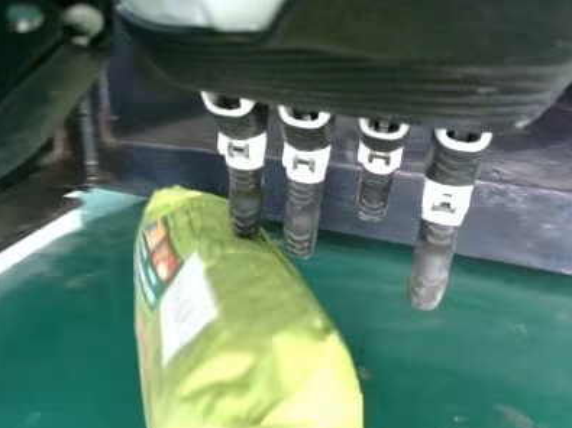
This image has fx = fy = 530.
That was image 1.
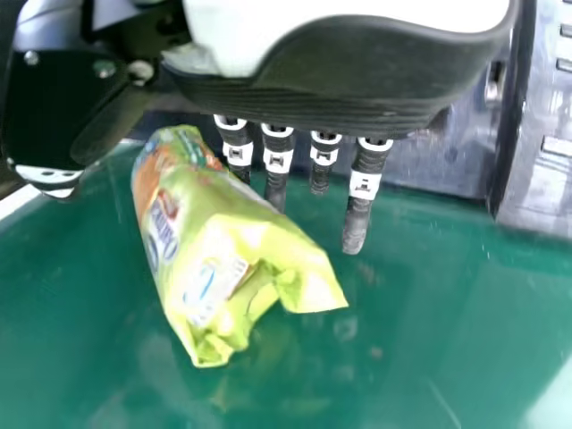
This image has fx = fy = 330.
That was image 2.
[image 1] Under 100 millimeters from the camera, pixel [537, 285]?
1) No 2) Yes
1)

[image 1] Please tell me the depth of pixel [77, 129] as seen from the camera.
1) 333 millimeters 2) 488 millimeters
1)

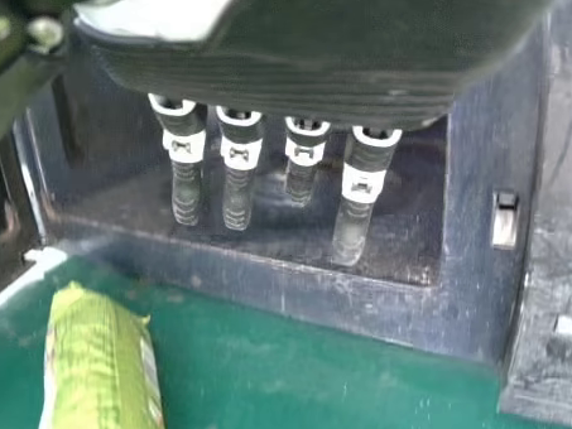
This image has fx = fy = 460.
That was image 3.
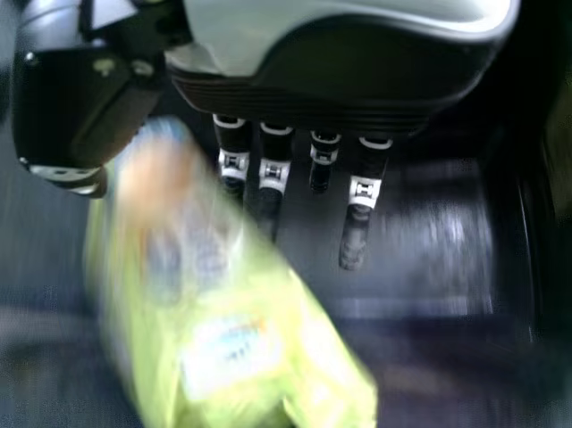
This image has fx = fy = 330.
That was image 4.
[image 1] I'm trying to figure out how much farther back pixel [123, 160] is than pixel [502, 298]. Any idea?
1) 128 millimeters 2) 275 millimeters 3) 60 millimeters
1)

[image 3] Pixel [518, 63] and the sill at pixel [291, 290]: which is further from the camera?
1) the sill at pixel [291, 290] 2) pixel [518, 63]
1)

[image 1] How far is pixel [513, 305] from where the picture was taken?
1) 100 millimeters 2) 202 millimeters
2)

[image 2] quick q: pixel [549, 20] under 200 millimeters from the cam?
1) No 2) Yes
2)

